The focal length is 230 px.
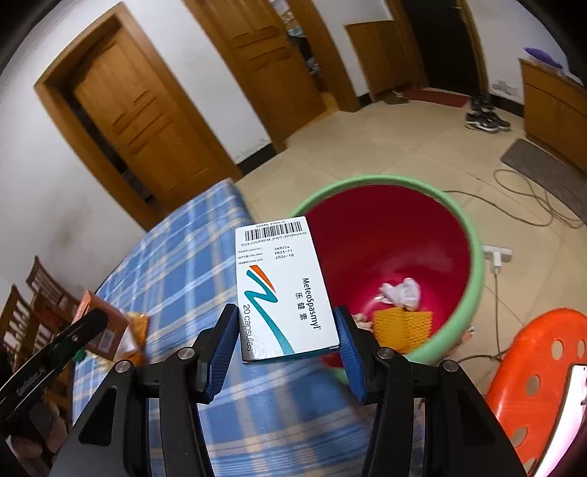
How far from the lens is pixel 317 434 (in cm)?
11.4

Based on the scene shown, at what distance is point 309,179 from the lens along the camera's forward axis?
4.496 feet

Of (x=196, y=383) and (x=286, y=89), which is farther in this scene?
(x=286, y=89)

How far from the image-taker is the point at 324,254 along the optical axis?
0.34 meters

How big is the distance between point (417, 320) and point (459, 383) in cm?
34.5

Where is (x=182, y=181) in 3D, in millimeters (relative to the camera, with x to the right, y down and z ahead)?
(-1012, -666, 1931)

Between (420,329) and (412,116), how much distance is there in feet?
5.93

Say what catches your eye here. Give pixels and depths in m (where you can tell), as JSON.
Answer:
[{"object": "white capsule box", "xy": [283, 290], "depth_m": 0.121}, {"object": "orange stool", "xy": [539, 367]}]

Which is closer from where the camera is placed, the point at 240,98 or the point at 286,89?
the point at 240,98

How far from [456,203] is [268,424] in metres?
0.26

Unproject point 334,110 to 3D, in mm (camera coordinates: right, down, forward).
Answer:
(492, -1517, 2079)

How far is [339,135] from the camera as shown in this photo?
63.29 inches

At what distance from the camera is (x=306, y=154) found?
1.62m

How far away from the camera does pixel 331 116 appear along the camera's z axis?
1.98 meters

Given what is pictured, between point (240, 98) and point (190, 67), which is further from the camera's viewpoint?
point (240, 98)

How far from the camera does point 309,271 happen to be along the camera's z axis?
0.417 feet

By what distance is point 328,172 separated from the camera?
4.373 ft

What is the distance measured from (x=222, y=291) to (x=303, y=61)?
8.337ft
